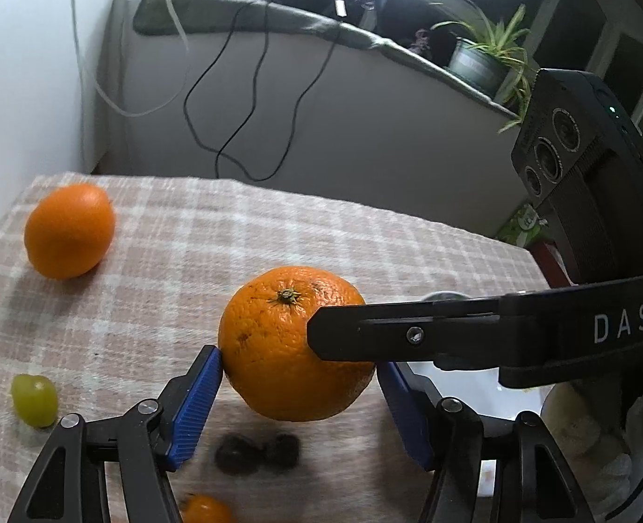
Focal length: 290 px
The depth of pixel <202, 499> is 0.099 m.
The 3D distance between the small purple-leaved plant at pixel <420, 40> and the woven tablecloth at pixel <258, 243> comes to 1.273 m.
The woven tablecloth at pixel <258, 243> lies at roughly 0.250 m from the camera.
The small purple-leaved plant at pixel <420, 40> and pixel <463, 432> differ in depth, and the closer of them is pixel <463, 432>.
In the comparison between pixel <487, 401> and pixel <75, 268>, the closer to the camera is pixel <75, 268>.
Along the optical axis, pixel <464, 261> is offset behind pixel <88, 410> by 0.243 m.
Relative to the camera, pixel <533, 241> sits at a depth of 0.788 m.
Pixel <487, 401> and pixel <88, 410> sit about 0.316 m from each other.
